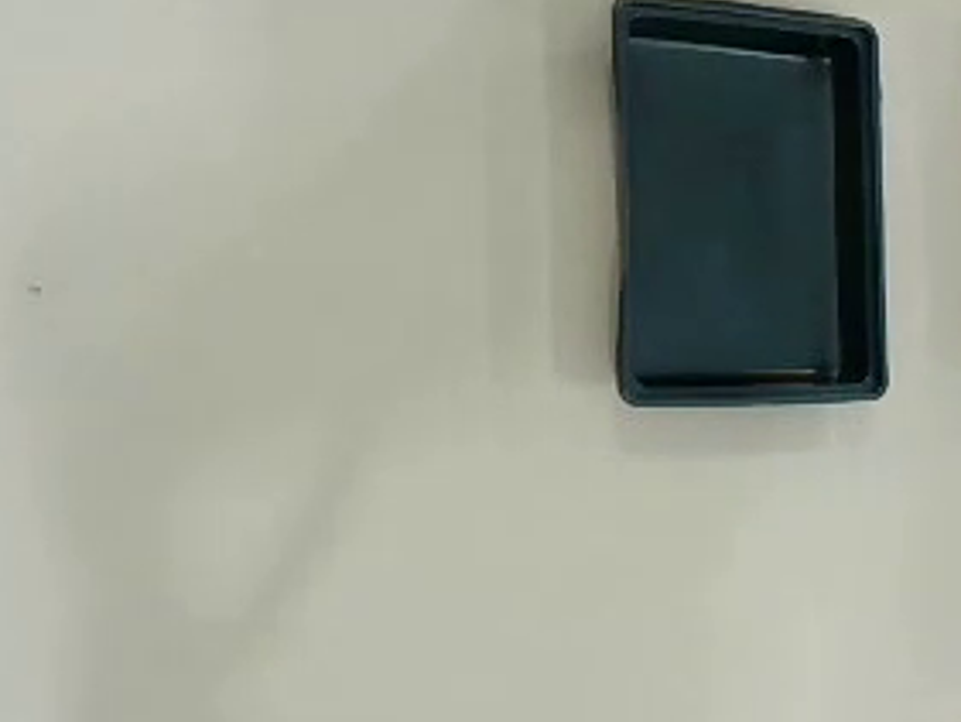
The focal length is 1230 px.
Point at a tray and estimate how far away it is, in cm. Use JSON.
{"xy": [747, 107], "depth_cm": 59.3}
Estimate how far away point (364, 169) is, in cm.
53.1
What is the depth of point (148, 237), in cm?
49.9
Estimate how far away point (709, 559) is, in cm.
59.2
